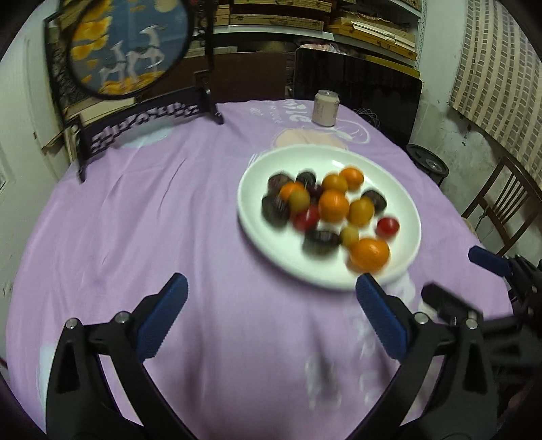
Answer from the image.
In camera coordinates, the spot at pixel column 409, row 307 has a depth of 7 inches.
Looking through the camera, the spot at pixel column 101, row 152 is about 15 inches away.
In camera coordinates, the spot at pixel column 332, row 336 has a depth of 7 inches.
